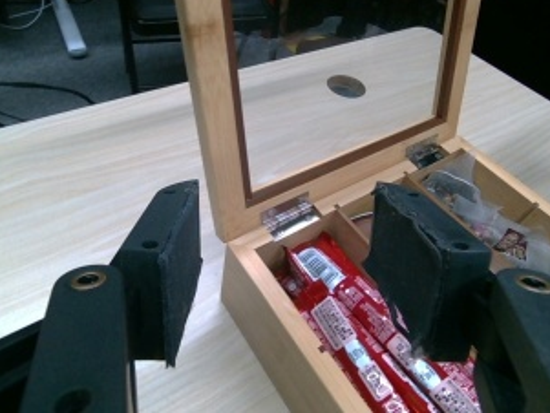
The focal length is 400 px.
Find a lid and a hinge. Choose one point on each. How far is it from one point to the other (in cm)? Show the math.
Lid: pixel (338, 105), depth: about 25.9 cm
Hinge: pixel (289, 216), depth: about 25.6 cm
Difference across the image: about 7.9 cm
Depth difference = 25.9 - 25.6 = 0.3 cm
Distance = sqrt(difference across the image^2 + depth difference^2) = sqrt(7.9^2 + 0.3^2) = 7.9 cm
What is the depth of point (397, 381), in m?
0.20
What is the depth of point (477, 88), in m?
0.53
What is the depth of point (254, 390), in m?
0.26
